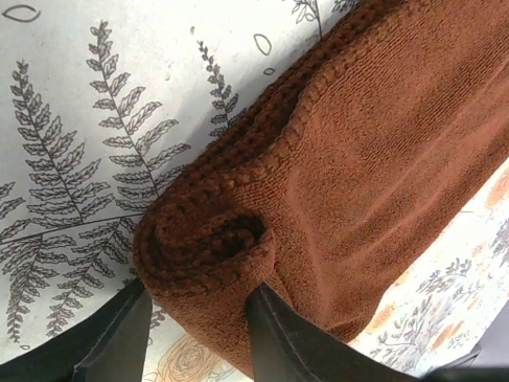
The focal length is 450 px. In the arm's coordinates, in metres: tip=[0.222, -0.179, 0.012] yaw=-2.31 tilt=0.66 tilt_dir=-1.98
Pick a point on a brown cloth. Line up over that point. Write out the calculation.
Brown cloth: pixel (308, 206)
Going straight down, the gripper lands at: (197, 286)
Gap right in the picture ≈ 0.049 m
Gap up in the picture ≈ 0.013 m
Picture right, in the arm's axes = (cos(yaw), sin(yaw)) = (cos(-2.31), sin(-2.31)) = (-0.674, -0.739)
Picture up, in the arm's axes = (-sin(yaw), cos(yaw)) = (0.739, -0.674)
Move = gap right × picture right + gap up × picture up = 0.049 × (-0.674, -0.739) + 0.013 × (0.739, -0.674) = (-0.023, -0.045) m
Target = tip + move = (0.222, -0.179) + (-0.023, -0.045) = (0.199, -0.224) m
Distance to move = √((-0.023)² + (-0.045)²) = 0.051 m
Already lined up (within 0.02 m)? 0.051 ≥ 0.02, so no
